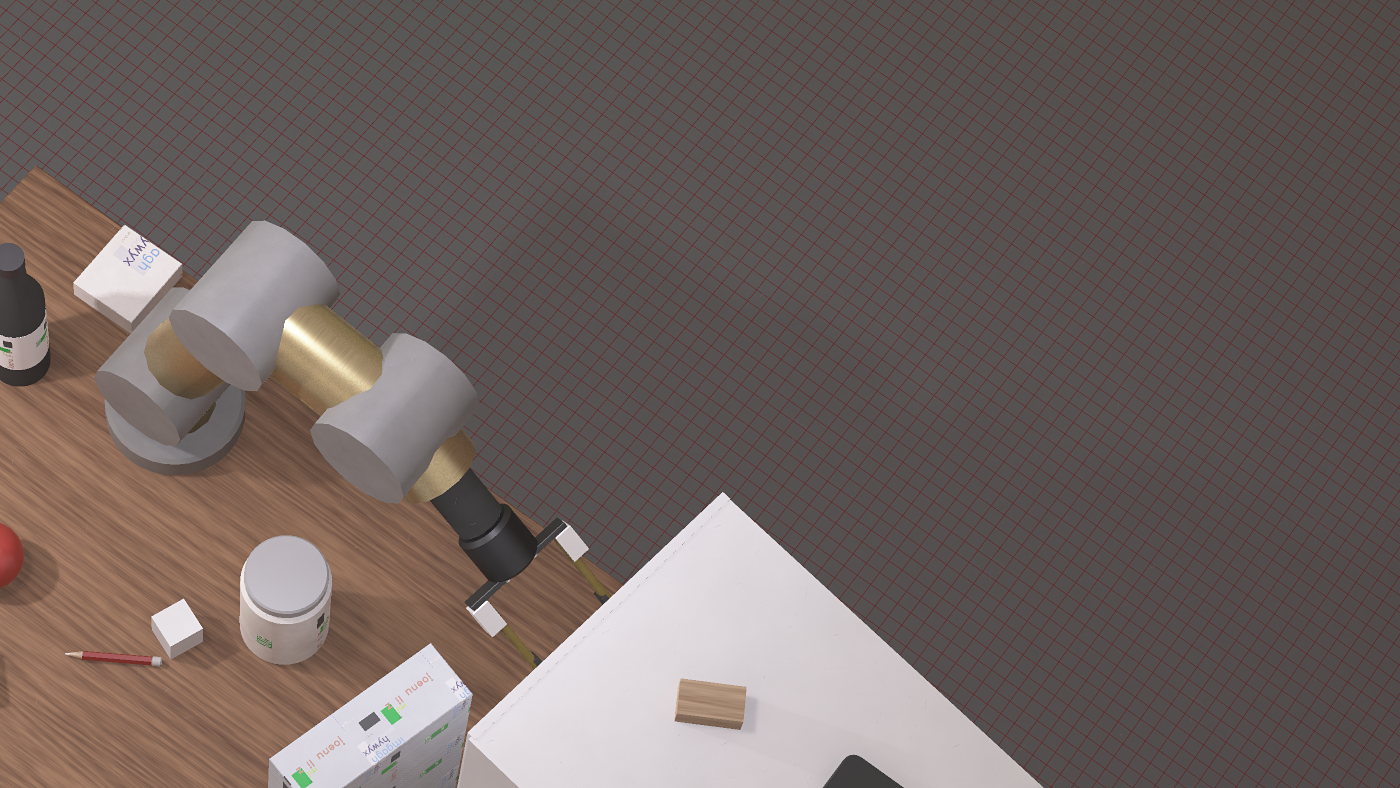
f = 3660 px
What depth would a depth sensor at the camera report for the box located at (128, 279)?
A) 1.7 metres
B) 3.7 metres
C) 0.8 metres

B

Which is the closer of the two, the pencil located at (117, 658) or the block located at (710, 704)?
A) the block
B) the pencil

A

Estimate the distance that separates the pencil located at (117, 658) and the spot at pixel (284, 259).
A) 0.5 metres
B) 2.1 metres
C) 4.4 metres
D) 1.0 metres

A

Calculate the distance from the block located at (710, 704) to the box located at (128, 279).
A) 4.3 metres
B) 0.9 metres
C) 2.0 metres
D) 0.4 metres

B

